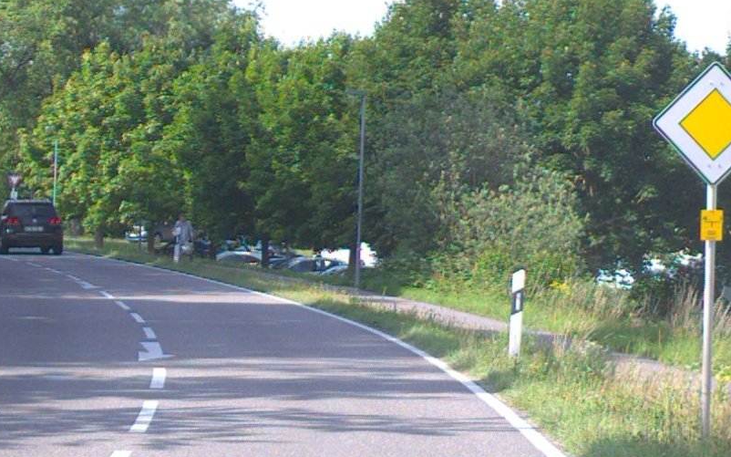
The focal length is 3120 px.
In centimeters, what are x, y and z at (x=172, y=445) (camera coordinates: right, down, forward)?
(-145, 162, 2336)

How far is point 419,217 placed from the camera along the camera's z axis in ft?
247

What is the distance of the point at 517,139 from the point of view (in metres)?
75.8

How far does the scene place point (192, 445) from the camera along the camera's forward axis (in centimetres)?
2333

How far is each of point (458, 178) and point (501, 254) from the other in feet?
18.6

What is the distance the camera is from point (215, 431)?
24879 mm

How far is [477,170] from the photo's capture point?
75.6m

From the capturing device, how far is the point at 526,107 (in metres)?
77.8

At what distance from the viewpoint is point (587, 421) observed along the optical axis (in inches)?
971

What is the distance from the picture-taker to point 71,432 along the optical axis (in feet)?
80.3

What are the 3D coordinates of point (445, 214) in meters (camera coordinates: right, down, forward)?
(1.92, -0.34, 75.15)

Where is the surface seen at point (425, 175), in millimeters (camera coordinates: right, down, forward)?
(1459, -1274, 75789)

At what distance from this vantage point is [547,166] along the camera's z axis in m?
75.0
